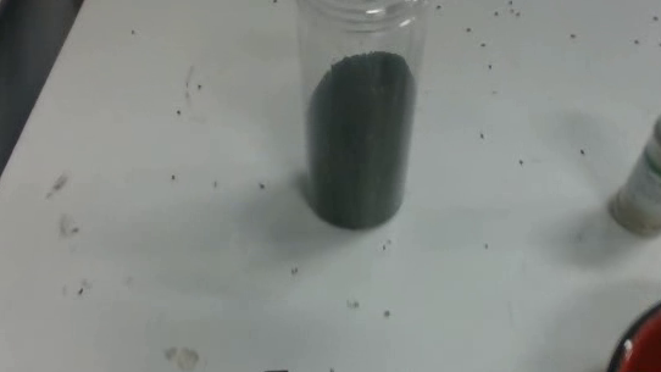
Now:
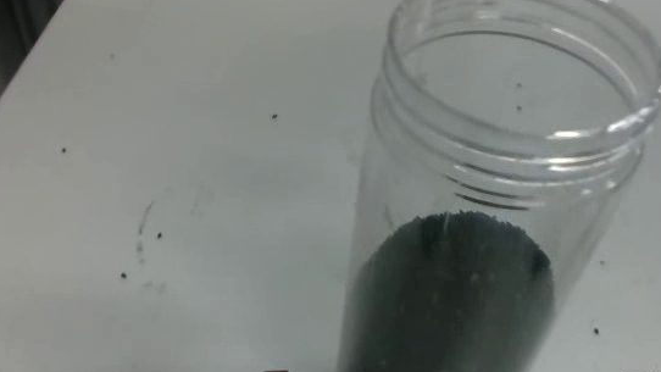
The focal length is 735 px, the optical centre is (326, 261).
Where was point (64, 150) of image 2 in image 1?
[133, 32]
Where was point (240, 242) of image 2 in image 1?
[253, 90]
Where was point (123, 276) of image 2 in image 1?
[178, 113]
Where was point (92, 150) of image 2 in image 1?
[150, 30]
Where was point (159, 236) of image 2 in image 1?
[199, 87]
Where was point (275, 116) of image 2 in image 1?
[276, 2]
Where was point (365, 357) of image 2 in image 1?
[319, 141]
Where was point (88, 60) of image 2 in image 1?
out of view
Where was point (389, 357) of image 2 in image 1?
[330, 137]
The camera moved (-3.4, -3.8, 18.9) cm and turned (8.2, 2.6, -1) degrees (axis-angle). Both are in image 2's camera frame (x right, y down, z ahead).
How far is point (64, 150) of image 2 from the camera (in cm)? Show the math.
Same point in image 1: (133, 32)
Lens distortion: small
Without the rotation = (133, 32) rotated by (-8.2, -2.6, 1) degrees = (107, 138)
Disparity in x = 107 - 64 = 43 px
Pixels from centre = 107 - 326 = -219 px
Depth = (focal length * move right - pixels from centre * move ahead) / disparity = (735 * (-3.4) - (-219) * 18.9) / 43 = (-2499 - (-4139.1)) / 43 = 1640.1 / 43 = 38.1 cm
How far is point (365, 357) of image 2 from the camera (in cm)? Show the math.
Same point in image 1: (319, 141)
Lens distortion: small
Without the rotation = (319, 141) rotated by (-8.2, -2.6, 1) degrees = (287, 247)
Disparity in y = 247 - 357 = -110 px
Pixels from centre = 247 - 261 = -14 px
Depth = (focal length * move down - pixels from centre * move ahead) / disparity = (735 * (-3.8) - (-14) * 18.9) / (-110) = (-2793 - (-264.6)) / (-110) = -2528.4 / (-110) = 23.0 cm
